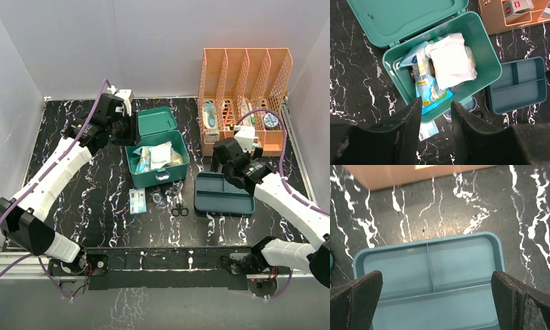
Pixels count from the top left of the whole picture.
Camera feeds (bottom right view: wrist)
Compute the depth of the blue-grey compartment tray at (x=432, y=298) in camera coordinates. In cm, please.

29.5 cm.

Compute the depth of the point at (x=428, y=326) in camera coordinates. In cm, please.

29.2 cm.

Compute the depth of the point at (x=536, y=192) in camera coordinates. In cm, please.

30.9 cm.

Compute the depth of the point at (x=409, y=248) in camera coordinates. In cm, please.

29.6 cm.

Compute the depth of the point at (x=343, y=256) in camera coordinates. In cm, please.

29.3 cm.

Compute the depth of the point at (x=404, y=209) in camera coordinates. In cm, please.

29.9 cm.

